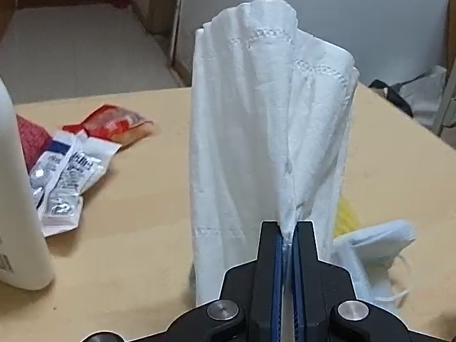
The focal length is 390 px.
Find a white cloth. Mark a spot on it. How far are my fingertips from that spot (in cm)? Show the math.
Where the fingertips would meet: at (283, 234), depth ≈ 13.1 cm
White cloth: at (273, 90), depth ≈ 12.7 cm
Ahead = object depth − fingertip depth = 12.7 − 13.1 = -0.4 cm
Right of the fingertips ≈ -0.3 cm
Down from the fingertips ≈ -4.9 cm
Total distance = √(ahead² + right² + down²) = √((-0.4)² + (-0.3)² + (-4.9)²) = 4.9 cm
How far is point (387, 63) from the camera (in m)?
2.152
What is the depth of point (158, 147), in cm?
36.0
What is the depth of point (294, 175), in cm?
12.8
